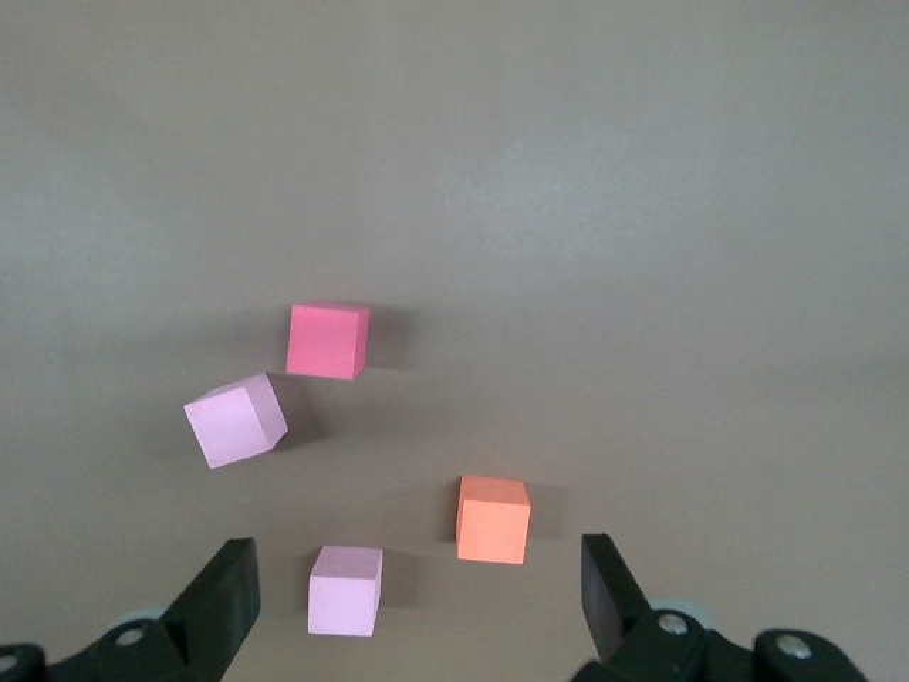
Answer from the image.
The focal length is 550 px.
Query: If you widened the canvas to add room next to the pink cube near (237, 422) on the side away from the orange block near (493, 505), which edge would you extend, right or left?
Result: Left.
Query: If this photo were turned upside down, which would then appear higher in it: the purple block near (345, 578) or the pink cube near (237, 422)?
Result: The purple block.
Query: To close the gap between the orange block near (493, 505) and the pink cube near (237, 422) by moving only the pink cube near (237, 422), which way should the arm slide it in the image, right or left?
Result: Right.
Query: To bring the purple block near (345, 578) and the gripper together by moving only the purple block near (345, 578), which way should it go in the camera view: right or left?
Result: Right.
